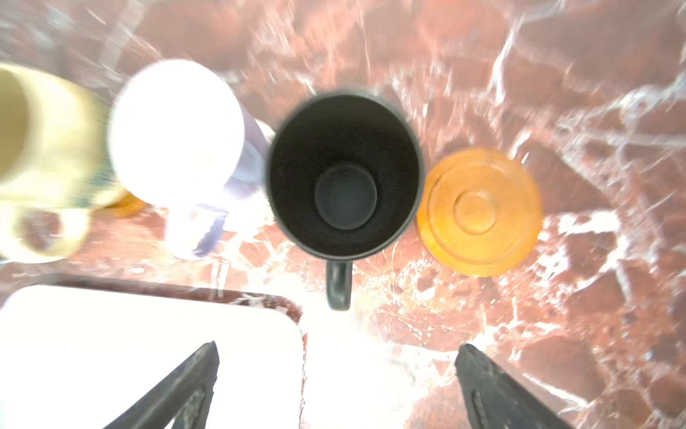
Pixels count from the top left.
the black mug at pixel (346, 178) distance to camera (mm) ... 236
the black mug at pixel (346, 178) horizontal offset from tool tip (mm) ... right by 9
